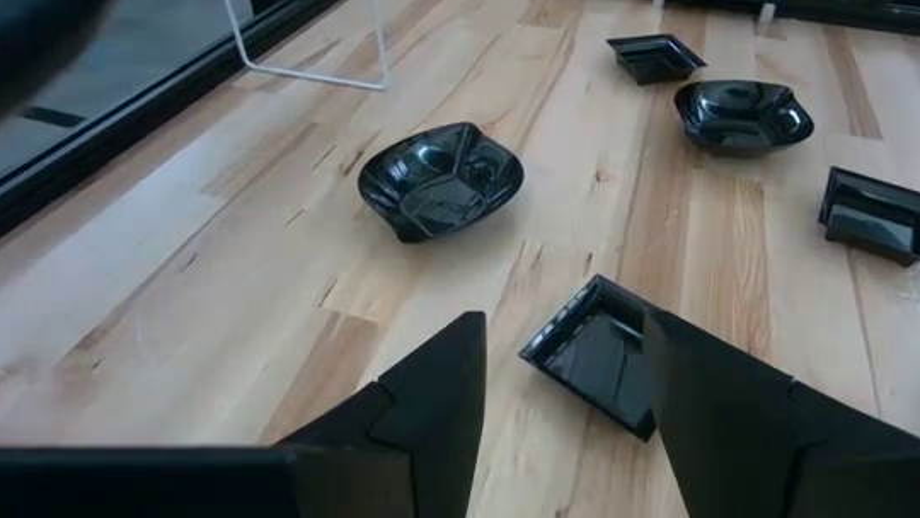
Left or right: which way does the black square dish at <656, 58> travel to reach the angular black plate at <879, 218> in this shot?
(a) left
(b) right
(b)
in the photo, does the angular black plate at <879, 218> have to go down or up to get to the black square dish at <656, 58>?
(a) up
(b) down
(a)
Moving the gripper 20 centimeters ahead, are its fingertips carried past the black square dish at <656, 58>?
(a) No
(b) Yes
(a)
